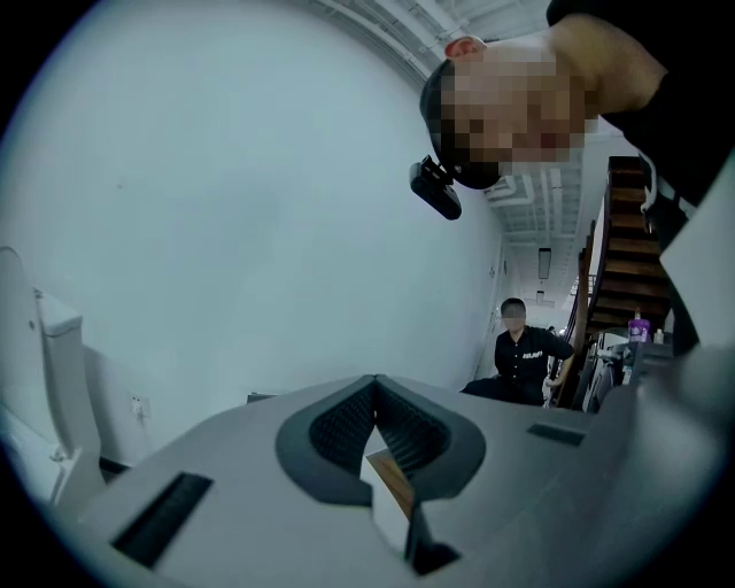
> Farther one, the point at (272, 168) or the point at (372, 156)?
The point at (372, 156)
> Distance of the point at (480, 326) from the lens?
1.679m
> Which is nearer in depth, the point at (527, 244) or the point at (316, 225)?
The point at (316, 225)
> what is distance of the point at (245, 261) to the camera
0.431m
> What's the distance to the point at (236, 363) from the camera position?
0.431m
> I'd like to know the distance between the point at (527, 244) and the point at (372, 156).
3.055m
